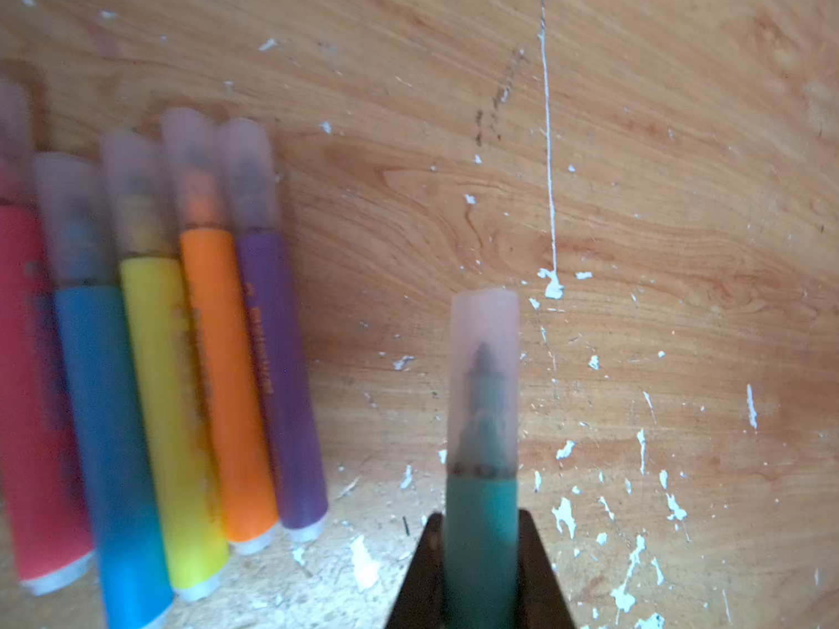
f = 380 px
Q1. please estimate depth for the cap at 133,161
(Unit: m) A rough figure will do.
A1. Its depth is about 0.11 m.

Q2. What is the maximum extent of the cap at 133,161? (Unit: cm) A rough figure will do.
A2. close to 4 cm

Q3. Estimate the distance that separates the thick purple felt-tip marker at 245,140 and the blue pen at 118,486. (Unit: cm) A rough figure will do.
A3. Roughly 11 cm.

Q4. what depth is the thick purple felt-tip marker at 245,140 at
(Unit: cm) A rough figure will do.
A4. It's 13 cm away.

